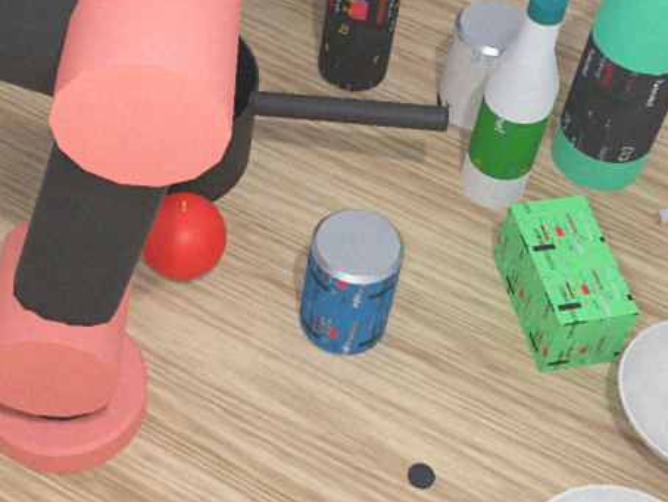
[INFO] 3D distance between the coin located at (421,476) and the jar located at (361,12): 43 centimetres.
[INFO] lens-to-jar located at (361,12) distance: 122 centimetres.
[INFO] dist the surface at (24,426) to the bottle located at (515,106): 48 centimetres.
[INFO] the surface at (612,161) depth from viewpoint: 123 centimetres.
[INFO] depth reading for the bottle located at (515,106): 113 centimetres.
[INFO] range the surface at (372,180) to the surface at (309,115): 12 centimetres.
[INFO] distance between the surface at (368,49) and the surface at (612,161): 25 centimetres.
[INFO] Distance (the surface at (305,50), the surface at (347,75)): 7 centimetres.
